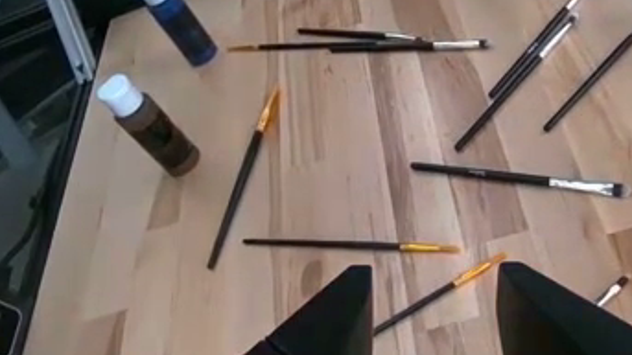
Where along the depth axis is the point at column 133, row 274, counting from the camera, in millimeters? 497 millimeters.
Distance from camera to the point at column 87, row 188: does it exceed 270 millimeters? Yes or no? Yes.
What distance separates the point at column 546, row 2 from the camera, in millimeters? 488 millimeters.
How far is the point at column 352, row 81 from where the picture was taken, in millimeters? 527 millimeters.
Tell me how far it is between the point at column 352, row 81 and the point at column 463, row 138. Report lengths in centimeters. 13.0 centimeters.
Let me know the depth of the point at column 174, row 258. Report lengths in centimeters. 49.0 centimeters.
